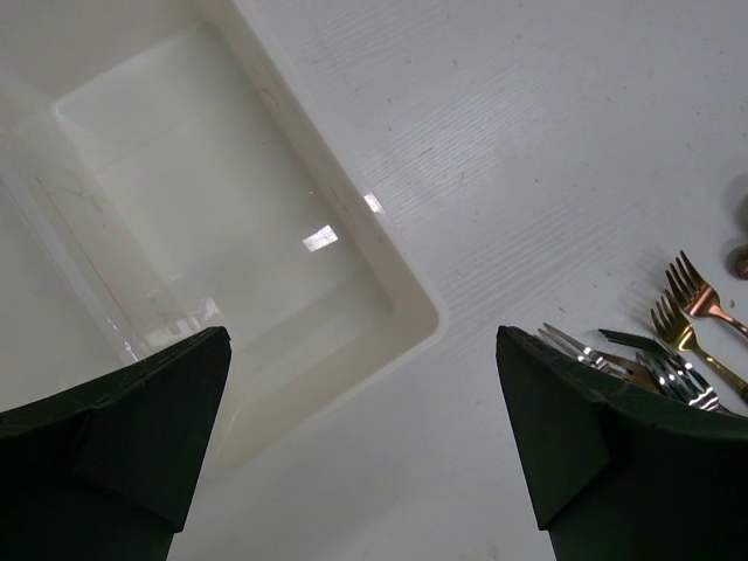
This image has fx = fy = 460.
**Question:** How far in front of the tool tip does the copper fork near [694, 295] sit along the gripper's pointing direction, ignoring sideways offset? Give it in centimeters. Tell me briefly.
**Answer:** 11.8 cm.

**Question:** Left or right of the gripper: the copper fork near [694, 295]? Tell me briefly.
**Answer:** Right, I think.

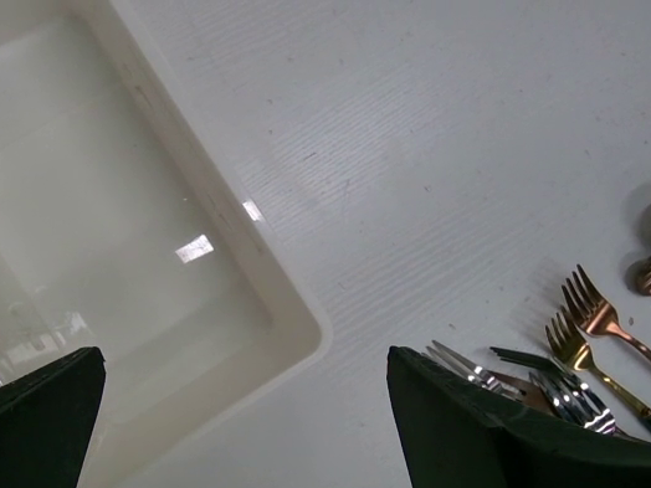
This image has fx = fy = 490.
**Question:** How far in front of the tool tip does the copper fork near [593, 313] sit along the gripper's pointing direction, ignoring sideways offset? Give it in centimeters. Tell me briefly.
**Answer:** 11.9 cm.

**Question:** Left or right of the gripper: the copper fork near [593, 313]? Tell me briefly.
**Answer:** Right, I think.

